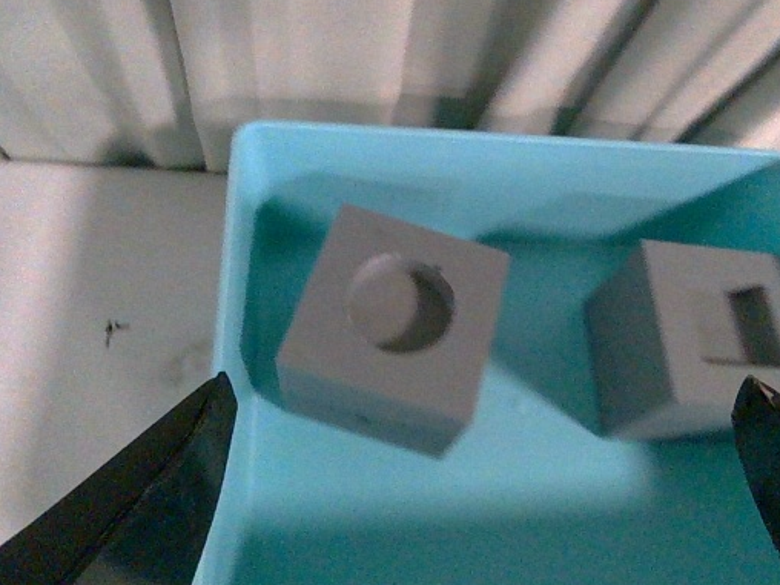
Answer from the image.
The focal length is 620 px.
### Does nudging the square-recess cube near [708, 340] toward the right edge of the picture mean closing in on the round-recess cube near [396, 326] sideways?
no

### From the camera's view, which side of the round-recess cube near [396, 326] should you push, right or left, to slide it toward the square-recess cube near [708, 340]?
left

